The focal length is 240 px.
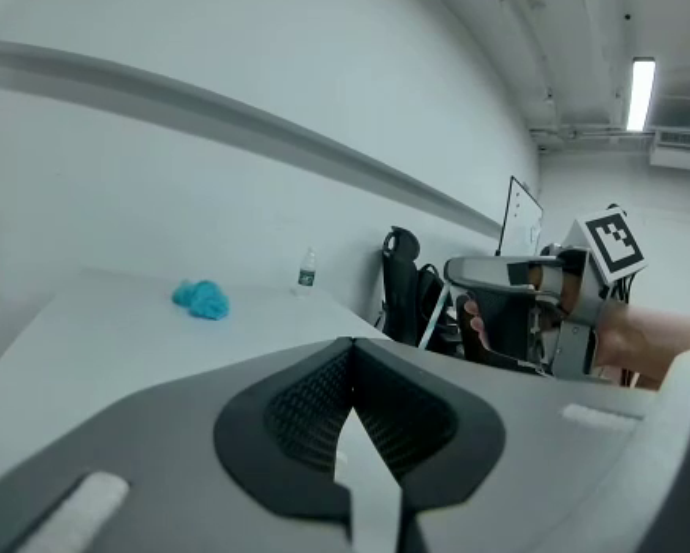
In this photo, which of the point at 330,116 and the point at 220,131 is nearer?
the point at 220,131

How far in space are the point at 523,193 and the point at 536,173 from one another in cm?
222.6

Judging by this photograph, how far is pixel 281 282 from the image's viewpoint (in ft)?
4.064

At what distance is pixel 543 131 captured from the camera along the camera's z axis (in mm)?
2410

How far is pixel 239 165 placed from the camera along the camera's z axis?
942mm

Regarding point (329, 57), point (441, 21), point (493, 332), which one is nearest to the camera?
point (493, 332)

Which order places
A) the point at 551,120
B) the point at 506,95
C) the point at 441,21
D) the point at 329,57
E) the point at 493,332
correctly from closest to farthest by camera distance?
the point at 493,332 → the point at 329,57 → the point at 441,21 → the point at 506,95 → the point at 551,120

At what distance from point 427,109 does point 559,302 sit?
1.626 meters

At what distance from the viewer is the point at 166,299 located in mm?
671

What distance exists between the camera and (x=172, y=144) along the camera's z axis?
760mm

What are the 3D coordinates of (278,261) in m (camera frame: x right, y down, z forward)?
(-0.338, -0.071, 1.195)

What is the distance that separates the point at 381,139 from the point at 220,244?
99.4 centimetres

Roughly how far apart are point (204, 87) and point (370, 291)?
4.784ft

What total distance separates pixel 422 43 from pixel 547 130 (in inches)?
107.84

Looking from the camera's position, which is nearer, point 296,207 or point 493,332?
point 493,332

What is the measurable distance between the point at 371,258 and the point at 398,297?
1.159 ft

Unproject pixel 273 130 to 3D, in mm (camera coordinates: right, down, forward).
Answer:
(-346, -683, 969)

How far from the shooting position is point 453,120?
1.475 metres

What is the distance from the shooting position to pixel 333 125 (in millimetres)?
981

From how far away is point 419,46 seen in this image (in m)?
1.095

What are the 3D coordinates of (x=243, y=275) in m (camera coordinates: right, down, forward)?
(-0.487, 0.006, 1.113)

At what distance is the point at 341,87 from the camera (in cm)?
93.6

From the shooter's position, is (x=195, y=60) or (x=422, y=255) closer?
(x=195, y=60)
